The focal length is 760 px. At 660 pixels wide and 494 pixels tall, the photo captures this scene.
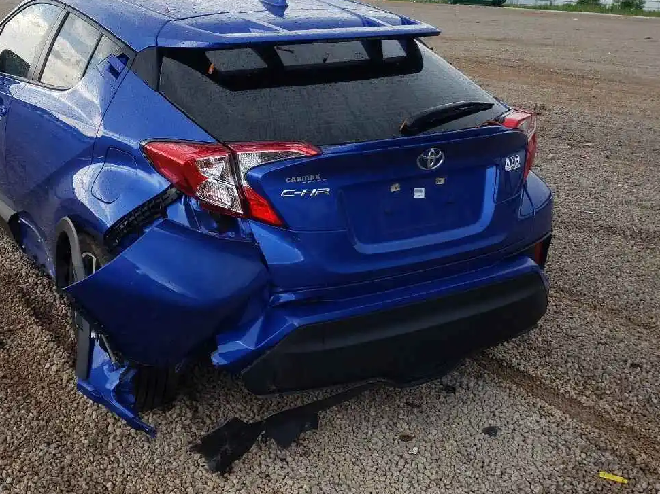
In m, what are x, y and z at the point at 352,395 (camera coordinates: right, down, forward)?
(0.09, 0.59, 3.07)

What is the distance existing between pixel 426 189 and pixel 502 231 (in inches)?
16.7

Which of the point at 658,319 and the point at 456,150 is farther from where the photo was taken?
the point at 658,319

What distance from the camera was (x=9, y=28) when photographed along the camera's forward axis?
13.8ft

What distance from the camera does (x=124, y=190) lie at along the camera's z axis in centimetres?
264

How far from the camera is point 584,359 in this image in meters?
3.66

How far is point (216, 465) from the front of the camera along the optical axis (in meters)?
2.78

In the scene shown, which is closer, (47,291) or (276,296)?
(276,296)

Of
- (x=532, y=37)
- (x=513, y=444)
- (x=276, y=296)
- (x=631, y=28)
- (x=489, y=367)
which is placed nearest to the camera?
(x=276, y=296)

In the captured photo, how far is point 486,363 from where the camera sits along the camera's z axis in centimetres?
358

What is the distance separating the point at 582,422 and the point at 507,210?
926mm

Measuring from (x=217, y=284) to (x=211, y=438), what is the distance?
0.76m

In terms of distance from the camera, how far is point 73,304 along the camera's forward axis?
2.69 m

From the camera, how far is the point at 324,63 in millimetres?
2796

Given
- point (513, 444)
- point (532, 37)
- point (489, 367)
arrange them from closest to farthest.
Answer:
1. point (513, 444)
2. point (489, 367)
3. point (532, 37)

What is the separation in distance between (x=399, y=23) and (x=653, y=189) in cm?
407

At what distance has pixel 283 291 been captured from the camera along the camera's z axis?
250 cm

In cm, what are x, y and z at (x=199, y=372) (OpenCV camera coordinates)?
(-56, 54, 326)

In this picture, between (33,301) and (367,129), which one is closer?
(367,129)

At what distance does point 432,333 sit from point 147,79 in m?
1.39

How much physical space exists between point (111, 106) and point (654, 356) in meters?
2.72

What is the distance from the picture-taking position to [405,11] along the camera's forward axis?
3652 centimetres

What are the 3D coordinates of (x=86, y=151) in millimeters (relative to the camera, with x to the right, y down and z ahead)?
(-962, -377, 2894)
